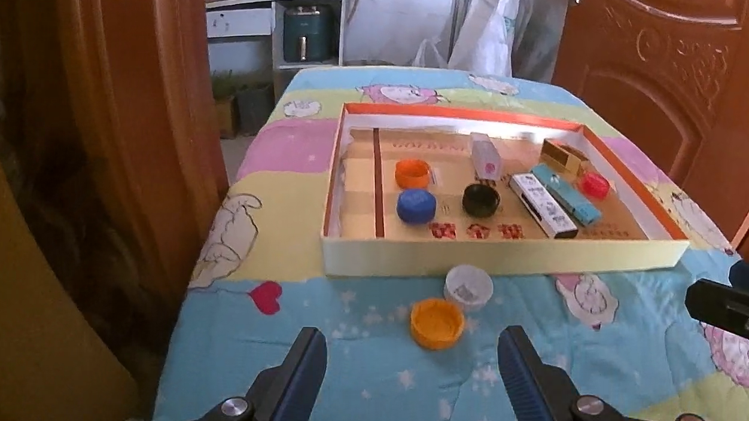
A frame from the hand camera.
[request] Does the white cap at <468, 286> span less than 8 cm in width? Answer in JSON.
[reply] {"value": true}
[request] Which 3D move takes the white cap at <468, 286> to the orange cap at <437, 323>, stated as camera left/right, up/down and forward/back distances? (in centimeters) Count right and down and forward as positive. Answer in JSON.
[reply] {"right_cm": -2.0, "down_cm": 1.9, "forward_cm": -2.0}
